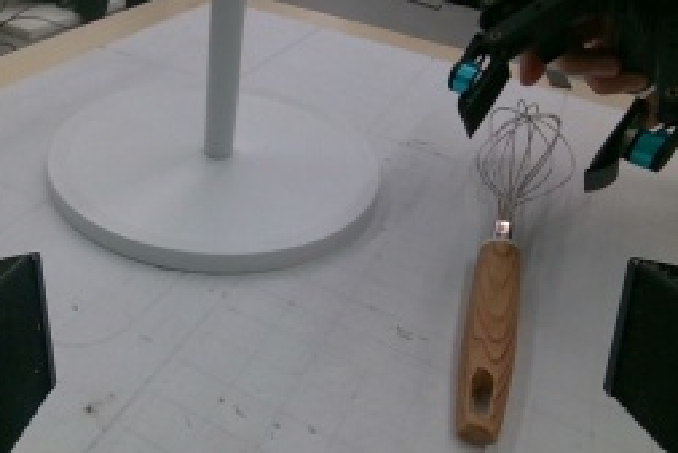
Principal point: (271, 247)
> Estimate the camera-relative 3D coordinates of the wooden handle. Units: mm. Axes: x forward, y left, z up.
(277, -106, -26)
